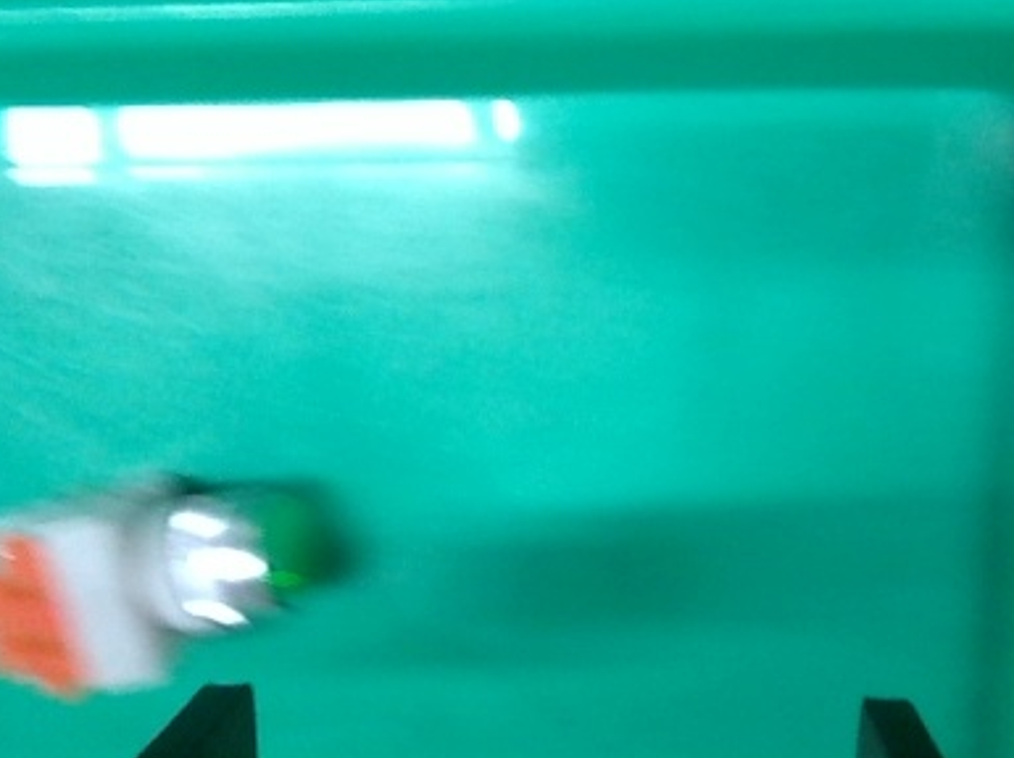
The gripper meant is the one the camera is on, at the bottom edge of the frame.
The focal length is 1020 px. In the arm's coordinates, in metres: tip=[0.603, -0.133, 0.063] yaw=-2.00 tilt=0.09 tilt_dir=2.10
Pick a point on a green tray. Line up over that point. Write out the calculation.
Green tray: pixel (709, 319)
Where the gripper would land: (591, 598)
Error right in the picture ≈ 0.027 m
Error up in the picture ≈ 0.063 m
Picture right, in the arm's axes = (cos(yaw), sin(yaw)) = (cos(-2.00), sin(-2.00)) = (-0.416, -0.909)
Picture up, in the arm's axes = (-sin(yaw), cos(yaw)) = (0.909, -0.416)
Move = error right · picture right + error up · picture up = 0.027 · (-0.416, -0.909) + 0.063 · (0.909, -0.416) = (0.046, -0.051) m
Goal = tip + move = (0.603, -0.133) + (0.046, -0.051) = (0.649, -0.184) m
Length of the move = √(0.046² + (-0.051)²) = 0.069 m
Already lined up (within 0.02 m)? 0.069 ≥ 0.02, so no
